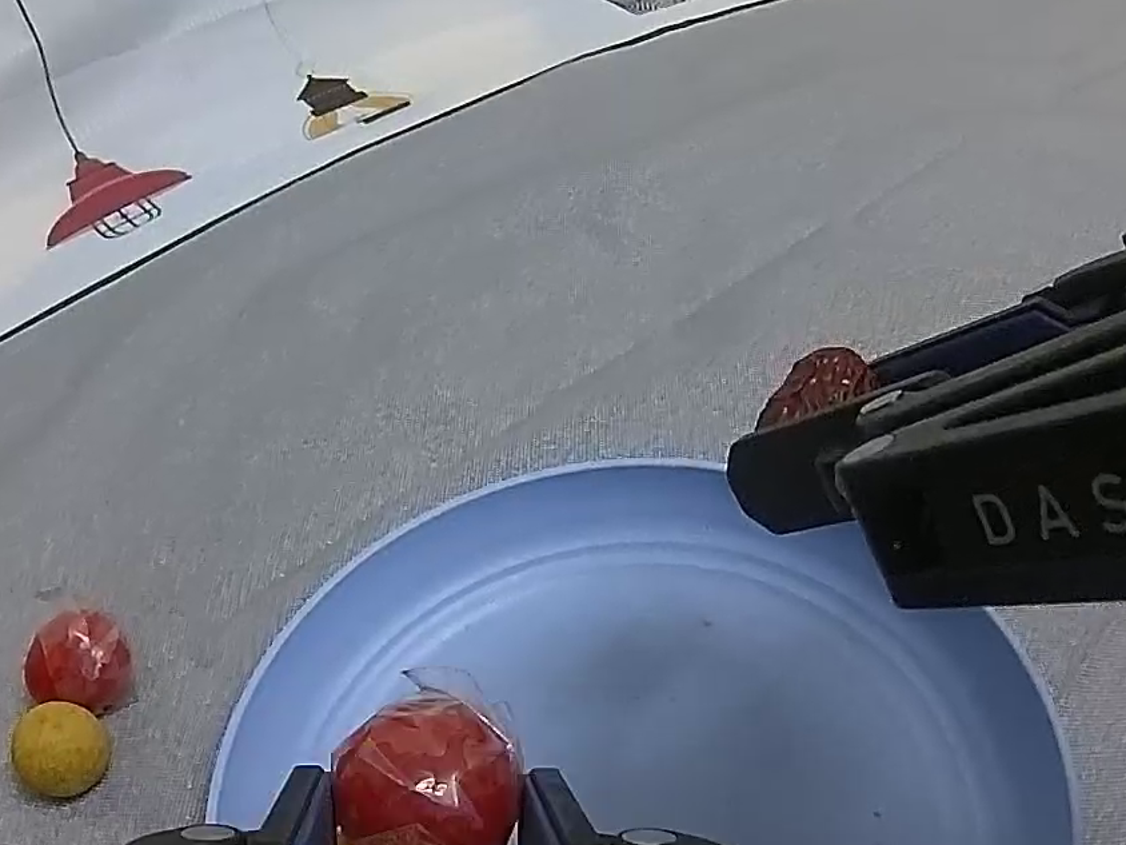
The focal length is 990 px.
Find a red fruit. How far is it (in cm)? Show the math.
Pixel: (79, 656)
Opposite edges: (73, 703), (88, 609)
Span in the image = sqrt((88 - 73)^2 + (703 - 609)^2) = 95 px
True span ≈ 2.6 cm
Depth = focal length * true span / span in the image = 990 * 2.6 / 95 = 27.1 cm
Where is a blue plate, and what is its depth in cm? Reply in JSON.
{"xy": [725, 680], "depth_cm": 24.6}
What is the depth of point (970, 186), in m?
0.393
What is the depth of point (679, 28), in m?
0.535
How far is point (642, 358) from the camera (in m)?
0.337
